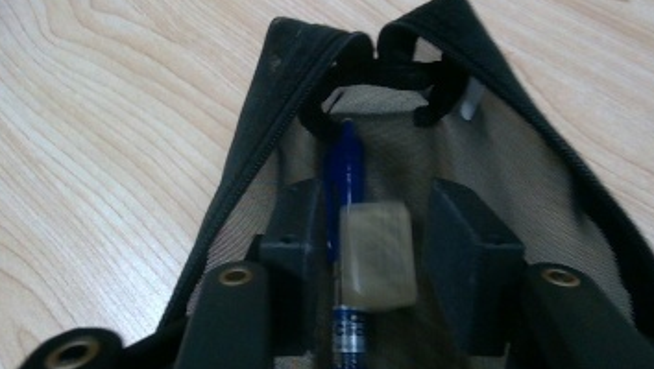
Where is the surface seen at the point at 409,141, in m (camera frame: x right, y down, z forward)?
(0.034, -0.018, 0.168)

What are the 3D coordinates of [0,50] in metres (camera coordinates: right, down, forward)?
(-0.175, -0.072, 0.220)

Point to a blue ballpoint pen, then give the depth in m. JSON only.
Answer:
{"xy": [346, 172], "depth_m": 0.156}

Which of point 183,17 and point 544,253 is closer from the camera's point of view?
point 544,253

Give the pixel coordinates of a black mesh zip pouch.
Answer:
[534,168]

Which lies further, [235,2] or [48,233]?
[235,2]

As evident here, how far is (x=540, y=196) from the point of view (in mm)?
147

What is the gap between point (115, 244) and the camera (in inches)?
6.64

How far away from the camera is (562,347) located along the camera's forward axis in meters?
0.053

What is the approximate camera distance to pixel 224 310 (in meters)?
0.061

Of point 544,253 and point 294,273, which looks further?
point 544,253

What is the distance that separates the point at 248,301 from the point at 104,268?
130 millimetres

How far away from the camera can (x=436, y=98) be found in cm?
15.5

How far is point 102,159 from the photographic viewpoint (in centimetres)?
18.5

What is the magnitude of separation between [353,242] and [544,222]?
7.3 centimetres

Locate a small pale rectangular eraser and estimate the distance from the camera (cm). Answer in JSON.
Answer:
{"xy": [377, 255], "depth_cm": 11.4}

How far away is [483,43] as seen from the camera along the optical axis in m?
0.096

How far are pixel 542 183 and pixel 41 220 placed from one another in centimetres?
20.9

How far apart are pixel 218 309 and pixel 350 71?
0.328 ft

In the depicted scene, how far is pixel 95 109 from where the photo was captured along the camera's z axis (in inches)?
7.75
